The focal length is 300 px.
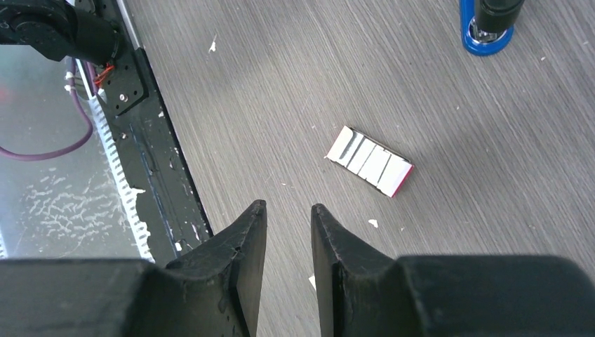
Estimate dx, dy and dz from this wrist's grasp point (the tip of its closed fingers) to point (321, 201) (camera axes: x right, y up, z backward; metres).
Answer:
(0.032, -0.013, -0.174)

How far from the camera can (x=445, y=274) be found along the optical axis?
0.03m

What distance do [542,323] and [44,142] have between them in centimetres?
65.9

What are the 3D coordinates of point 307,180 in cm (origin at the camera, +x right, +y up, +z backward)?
(1.5, -0.8, -32.8)

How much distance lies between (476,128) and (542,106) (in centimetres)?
4.9

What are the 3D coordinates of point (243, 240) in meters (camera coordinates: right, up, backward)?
(-0.015, -0.021, -0.093)

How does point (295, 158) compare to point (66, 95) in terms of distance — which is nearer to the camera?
point (295, 158)

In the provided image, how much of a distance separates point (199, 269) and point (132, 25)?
1.527 ft

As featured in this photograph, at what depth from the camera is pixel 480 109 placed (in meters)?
0.26

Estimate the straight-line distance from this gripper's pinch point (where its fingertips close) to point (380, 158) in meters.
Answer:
0.16

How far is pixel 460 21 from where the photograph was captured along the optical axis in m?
0.27

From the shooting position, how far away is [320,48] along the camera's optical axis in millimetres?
317

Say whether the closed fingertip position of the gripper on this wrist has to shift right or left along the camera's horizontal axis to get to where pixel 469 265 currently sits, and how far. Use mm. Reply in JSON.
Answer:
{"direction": "right", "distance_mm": 22}

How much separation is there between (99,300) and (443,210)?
0.960ft

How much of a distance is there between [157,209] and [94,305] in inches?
16.43

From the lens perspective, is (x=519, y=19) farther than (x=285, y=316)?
No

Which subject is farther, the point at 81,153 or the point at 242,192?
the point at 81,153

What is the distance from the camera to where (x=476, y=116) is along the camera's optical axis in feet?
0.86

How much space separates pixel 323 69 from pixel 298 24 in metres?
0.06

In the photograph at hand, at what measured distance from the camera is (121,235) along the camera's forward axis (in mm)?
442

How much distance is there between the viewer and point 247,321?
8.4 centimetres

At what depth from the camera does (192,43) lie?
0.38 metres

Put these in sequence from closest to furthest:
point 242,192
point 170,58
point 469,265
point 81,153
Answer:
point 469,265 → point 242,192 → point 170,58 → point 81,153

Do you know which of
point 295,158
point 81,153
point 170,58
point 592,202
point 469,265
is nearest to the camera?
point 469,265

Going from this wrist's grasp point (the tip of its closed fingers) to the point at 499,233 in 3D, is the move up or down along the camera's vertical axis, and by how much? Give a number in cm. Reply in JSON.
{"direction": "down", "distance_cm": 3.5}

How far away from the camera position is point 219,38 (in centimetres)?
36.6

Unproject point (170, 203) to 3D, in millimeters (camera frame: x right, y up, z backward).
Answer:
(-166, -42, -406)
